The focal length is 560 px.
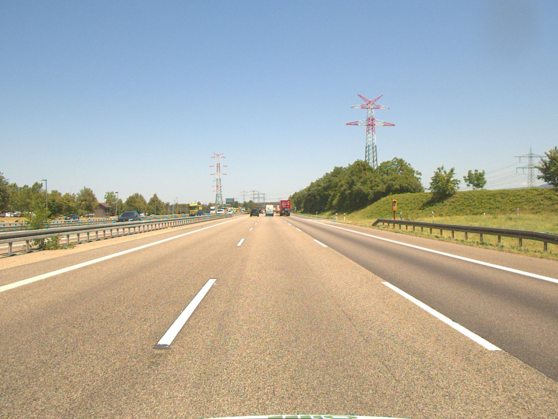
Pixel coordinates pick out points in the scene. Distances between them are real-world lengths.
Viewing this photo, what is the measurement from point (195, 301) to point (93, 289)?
239 cm

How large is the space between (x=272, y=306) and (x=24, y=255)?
41.7 ft

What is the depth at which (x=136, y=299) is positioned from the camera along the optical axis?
377 inches

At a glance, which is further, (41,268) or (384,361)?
(41,268)

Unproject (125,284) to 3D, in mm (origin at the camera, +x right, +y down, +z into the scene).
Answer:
(-3178, 1467, 11668)

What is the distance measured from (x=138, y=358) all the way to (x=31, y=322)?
2.55 m

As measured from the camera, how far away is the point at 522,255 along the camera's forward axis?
63.0 feet

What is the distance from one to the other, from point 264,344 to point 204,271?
7668 mm

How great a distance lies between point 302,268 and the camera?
1472 cm

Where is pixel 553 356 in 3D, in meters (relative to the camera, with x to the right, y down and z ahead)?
(2.90, 1.48, 5.94)

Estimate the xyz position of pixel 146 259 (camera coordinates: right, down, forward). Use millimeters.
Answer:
(-3972, 1426, 16958)

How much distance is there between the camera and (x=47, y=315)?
26.5 feet

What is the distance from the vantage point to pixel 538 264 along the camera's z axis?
16063 millimetres

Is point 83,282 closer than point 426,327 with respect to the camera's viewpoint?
No

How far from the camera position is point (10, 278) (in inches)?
478

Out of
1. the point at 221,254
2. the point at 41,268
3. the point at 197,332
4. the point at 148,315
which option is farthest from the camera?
the point at 221,254

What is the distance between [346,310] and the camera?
28.6 feet

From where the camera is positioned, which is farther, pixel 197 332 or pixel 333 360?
pixel 197 332

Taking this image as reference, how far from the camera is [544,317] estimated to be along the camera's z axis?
8.02 meters

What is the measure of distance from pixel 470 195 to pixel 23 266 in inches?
2810

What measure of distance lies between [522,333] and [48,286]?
840 cm

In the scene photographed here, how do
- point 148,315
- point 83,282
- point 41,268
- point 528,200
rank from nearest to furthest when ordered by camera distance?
1. point 148,315
2. point 83,282
3. point 41,268
4. point 528,200

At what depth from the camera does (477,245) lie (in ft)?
78.7
